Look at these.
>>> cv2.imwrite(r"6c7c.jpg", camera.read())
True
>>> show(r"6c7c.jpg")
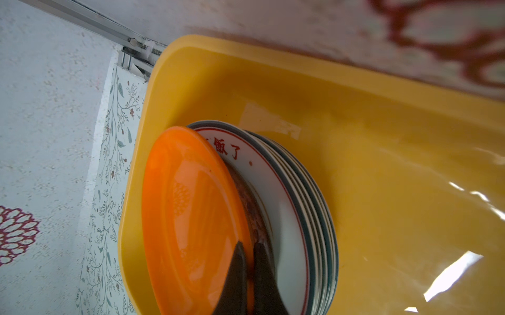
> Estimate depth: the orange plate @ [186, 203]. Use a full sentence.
The camera sees the orange plate @ [186, 203] at a depth of 14.4 centimetres.
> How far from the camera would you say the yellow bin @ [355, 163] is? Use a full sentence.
The yellow bin @ [355, 163] appears at a camera distance of 13.1 centimetres.
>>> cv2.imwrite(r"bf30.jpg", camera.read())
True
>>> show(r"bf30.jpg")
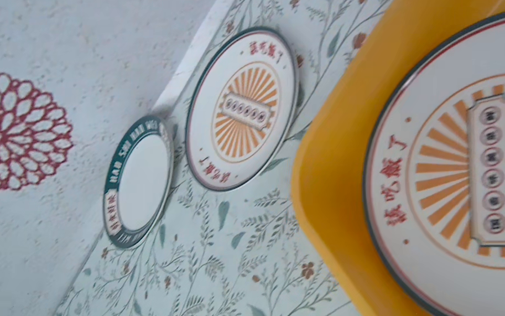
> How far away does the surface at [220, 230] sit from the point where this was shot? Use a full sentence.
Measured from the camera, the surface at [220, 230] is 41.7 centimetres away.
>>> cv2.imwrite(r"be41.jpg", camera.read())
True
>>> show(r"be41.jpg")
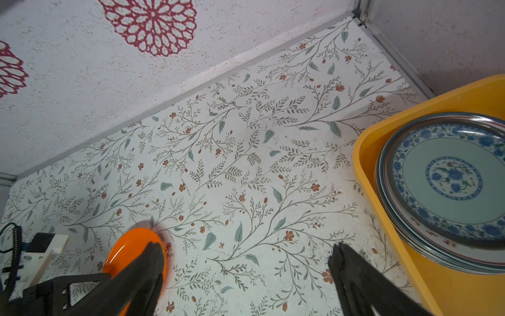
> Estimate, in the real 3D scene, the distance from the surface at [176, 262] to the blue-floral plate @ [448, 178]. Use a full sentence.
Going straight from the surface at [176, 262] to the blue-floral plate @ [448, 178] covers 44.6 centimetres.
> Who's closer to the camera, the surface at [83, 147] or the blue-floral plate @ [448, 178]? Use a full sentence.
Between the surface at [83, 147] and the blue-floral plate @ [448, 178], the one that comes first in depth is the blue-floral plate @ [448, 178].
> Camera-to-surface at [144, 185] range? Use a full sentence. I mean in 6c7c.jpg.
Along the camera's viewing axis, the surface at [144, 185] is 16.7 centimetres out.
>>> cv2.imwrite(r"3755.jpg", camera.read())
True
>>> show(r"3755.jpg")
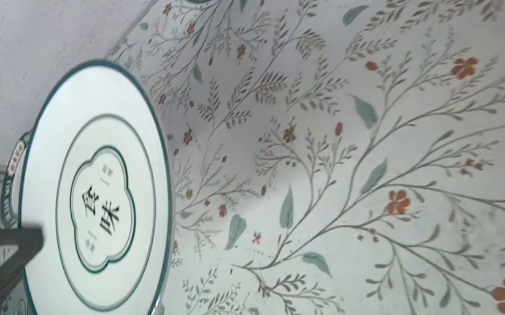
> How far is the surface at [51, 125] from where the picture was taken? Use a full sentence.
The z-distance from the camera to the surface at [51, 125] is 29.7 centimetres.
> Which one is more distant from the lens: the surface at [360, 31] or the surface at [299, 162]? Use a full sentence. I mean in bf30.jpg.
Of the surface at [360, 31] and the surface at [299, 162], the one farther from the camera is the surface at [360, 31].
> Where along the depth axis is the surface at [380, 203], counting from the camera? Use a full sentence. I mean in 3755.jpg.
The distance from the camera to the surface at [380, 203] is 29.4 centimetres.
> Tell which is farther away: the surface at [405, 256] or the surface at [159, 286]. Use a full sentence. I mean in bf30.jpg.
In terms of distance to the camera, between the surface at [405, 256] and the surface at [159, 286] the larger belongs to the surface at [159, 286].
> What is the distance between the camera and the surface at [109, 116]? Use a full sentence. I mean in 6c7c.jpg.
The scene depth at the surface at [109, 116] is 37.4 centimetres.
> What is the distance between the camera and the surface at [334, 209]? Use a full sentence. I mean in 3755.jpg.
By my estimate, the surface at [334, 209] is 31.8 centimetres from the camera.
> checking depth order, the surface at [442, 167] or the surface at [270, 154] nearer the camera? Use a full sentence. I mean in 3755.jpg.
Comparing the surface at [442, 167] and the surface at [270, 154], the smaller distance from the camera belongs to the surface at [442, 167].
